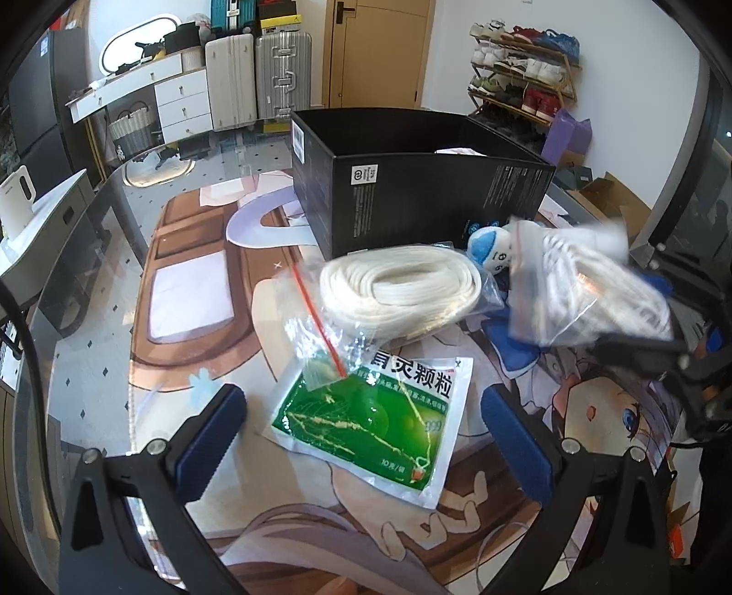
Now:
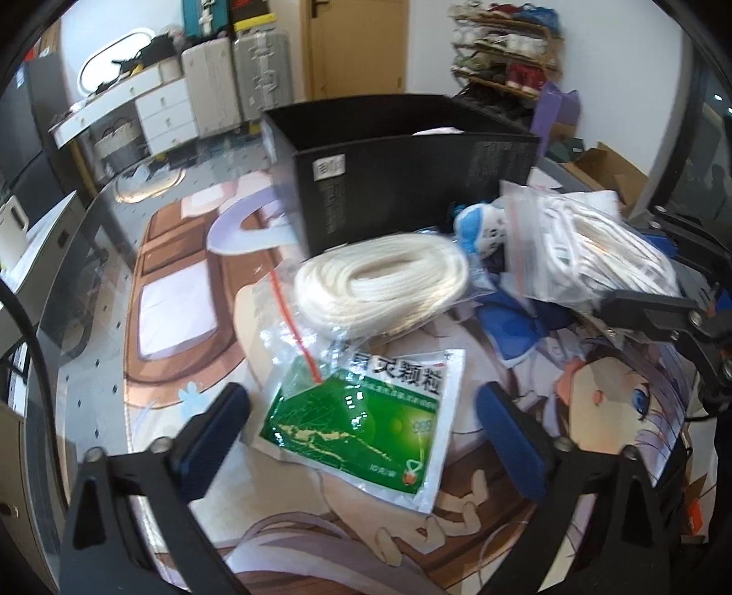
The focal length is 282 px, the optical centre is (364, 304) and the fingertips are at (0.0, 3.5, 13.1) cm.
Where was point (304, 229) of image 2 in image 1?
[330, 230]
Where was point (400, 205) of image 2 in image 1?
[421, 218]
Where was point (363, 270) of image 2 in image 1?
[386, 275]
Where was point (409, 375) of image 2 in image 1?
[424, 377]
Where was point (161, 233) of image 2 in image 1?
[178, 219]
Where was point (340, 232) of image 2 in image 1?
[364, 237]
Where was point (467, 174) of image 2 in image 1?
[485, 195]
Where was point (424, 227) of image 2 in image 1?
[440, 241]
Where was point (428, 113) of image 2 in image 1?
[449, 132]
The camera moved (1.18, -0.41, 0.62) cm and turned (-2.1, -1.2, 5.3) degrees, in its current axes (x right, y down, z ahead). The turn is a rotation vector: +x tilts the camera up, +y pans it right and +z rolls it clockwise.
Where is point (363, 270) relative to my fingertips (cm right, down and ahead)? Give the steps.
In image 1: (386, 275)
Lens distortion: small
With the camera's turn undone = (386, 275) rotated by (2.1, 1.2, -5.3) degrees = (389, 262)
Disparity in x = 389 - 363 = 26 px
Pixels from centre = 389 - 364 = 25 px
Depth = (focal length * move right - pixels from centre * move ahead) / disparity = (282 * 1.18 - 25 * 0.62) / 26 = (332.76 - 15.5) / 26 = 317.26 / 26 = 12.2 cm
Right of the camera = (x - centre x) * depth / focal length = (363 - 364) * 12.2 / 282 = 0.0 cm
Down from the camera = (y - centre y) * depth / focal length = (270 - 304) * 12.2 / 282 = -1.5 cm
From the fingertips = (right, down, depth) - fingertips = (0.0, -1.5, 12.2) - (0.0, 3.5, 13.1) = (0.0, -5.0, -0.9) cm
Between the fingers? no
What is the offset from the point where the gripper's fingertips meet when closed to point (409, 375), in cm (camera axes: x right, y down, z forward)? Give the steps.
In image 1: (424, 377)
Lens distortion: small
With the camera's turn undone = (424, 377) rotated by (2.1, 1.2, -5.3) degrees = (436, 360)
Disparity in x = 436 - 409 = 27 px
Pixels from centre = 436 - 364 = 72 px
Depth = (focal length * move right - pixels from centre * move ahead) / disparity = (282 * 1.18 - 72 * 0.62) / 27 = (332.76 - 44.64) / 27 = 288.12 / 27 = 10.7 cm
Right of the camera = (x - centre x) * depth / focal length = (409 - 364) * 10.7 / 282 = 1.7 cm
Down from the camera = (y - centre y) * depth / focal length = (375 - 304) * 10.7 / 282 = 2.7 cm
From the fingertips = (right, down, depth) - fingertips = (1.7, 2.7, 10.7) - (0.0, 3.5, 13.1) = (1.7, -0.8, -2.4) cm
Between the fingers? maybe
